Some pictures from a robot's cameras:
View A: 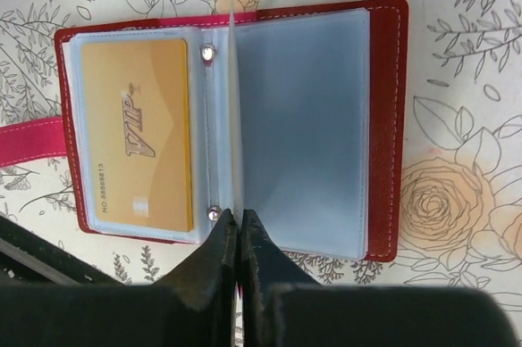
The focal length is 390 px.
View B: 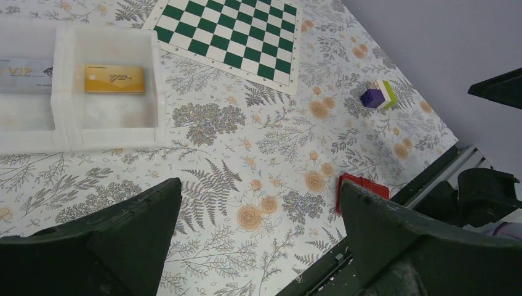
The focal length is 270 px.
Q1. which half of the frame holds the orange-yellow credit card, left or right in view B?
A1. left

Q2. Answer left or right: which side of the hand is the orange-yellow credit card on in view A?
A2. left

